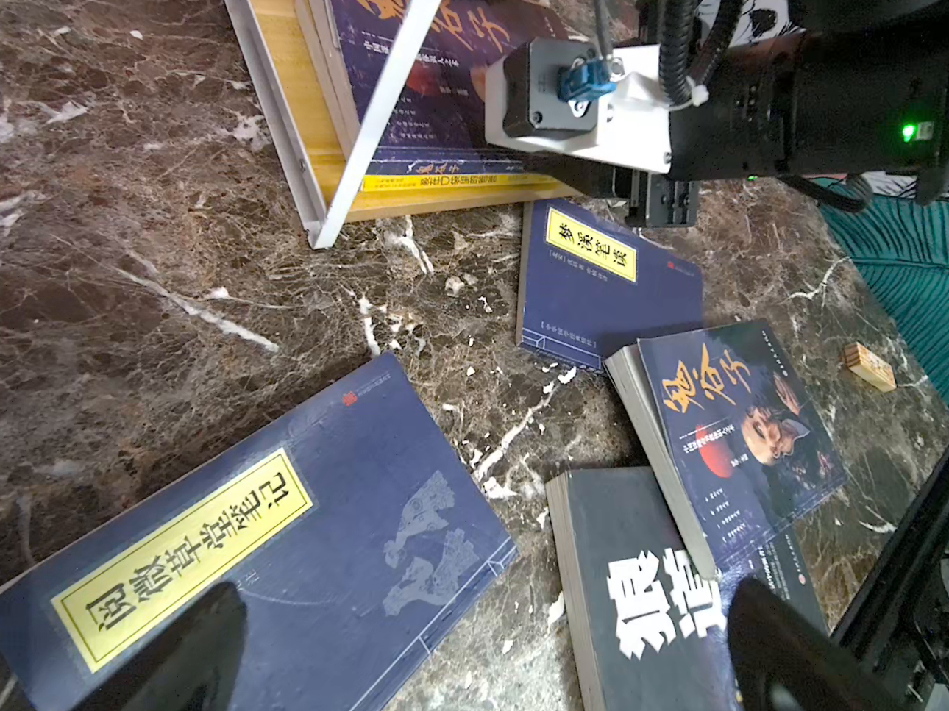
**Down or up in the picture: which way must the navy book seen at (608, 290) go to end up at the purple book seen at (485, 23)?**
up

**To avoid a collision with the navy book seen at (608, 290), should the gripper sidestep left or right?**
left

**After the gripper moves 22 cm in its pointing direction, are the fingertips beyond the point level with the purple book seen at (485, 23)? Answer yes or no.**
no

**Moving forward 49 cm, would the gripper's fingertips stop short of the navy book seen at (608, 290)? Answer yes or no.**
no

